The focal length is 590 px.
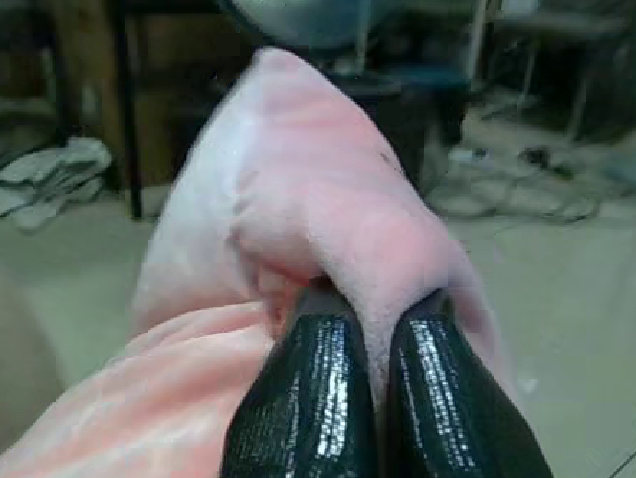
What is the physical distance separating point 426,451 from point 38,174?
140.8cm

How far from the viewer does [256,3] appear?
1078mm

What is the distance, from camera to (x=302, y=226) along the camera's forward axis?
0.101m

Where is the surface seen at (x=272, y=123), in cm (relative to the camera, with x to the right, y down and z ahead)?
(-1.2, -3.1, 15.7)

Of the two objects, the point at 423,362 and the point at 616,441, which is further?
the point at 616,441

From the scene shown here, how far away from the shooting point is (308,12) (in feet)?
3.652

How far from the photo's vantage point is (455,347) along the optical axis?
0.071 meters

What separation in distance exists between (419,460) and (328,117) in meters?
0.116

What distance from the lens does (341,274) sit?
0.279 ft

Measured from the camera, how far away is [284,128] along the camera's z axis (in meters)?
0.154

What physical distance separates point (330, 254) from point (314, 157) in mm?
49

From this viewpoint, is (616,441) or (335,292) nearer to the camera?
(335,292)

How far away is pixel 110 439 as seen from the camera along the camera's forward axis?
103mm

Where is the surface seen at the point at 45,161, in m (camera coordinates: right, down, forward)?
(-0.627, -0.177, 1.345)

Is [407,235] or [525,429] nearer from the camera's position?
[525,429]

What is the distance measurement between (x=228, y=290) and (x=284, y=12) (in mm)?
1061

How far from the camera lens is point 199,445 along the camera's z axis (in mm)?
92
